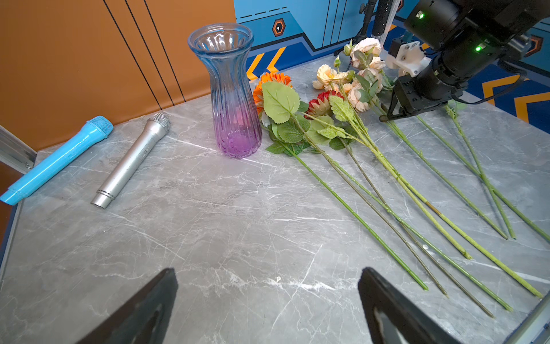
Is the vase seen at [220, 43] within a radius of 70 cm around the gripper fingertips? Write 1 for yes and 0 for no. 1
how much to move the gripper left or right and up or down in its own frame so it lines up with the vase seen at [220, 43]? left by 8.1 cm and up by 11.8 cm
